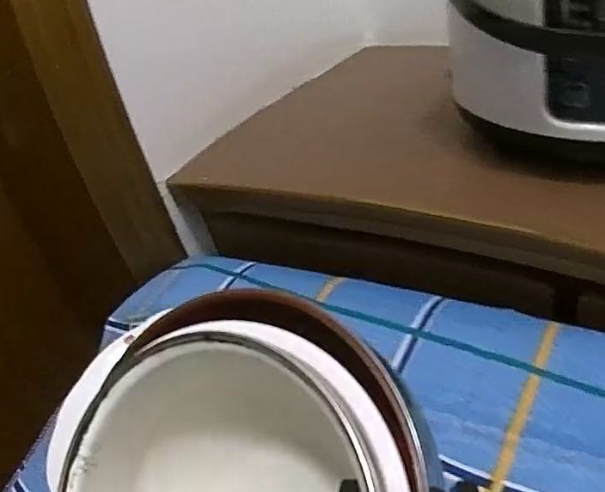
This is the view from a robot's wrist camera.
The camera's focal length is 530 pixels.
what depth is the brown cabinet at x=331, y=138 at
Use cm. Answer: around 49.2 centimetres
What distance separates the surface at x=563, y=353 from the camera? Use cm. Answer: around 27.9 centimetres
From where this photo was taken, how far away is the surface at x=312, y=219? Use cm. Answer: around 42.4 centimetres
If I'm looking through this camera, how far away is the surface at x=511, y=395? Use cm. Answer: around 26.5 centimetres
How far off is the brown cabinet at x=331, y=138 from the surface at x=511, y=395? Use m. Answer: around 0.306 metres
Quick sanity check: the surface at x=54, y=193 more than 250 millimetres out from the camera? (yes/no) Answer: yes
